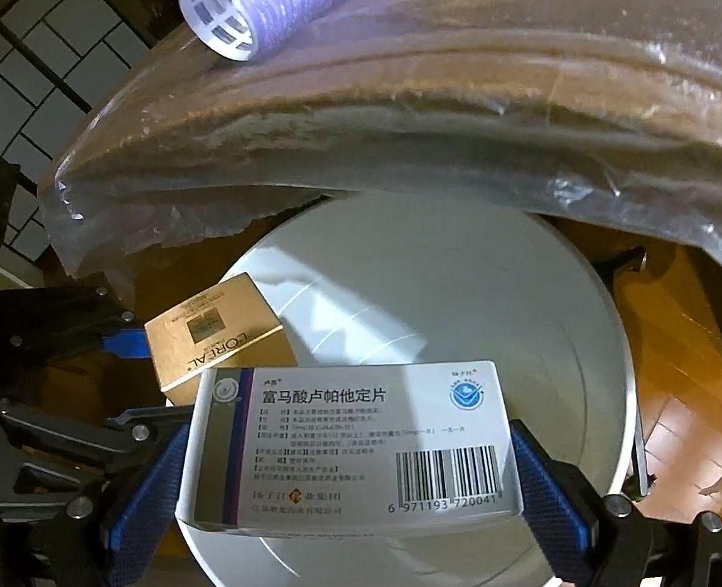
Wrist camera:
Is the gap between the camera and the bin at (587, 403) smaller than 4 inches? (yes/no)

no

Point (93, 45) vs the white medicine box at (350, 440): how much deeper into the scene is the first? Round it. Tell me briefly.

72 inches.

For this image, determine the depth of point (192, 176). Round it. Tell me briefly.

6 inches.

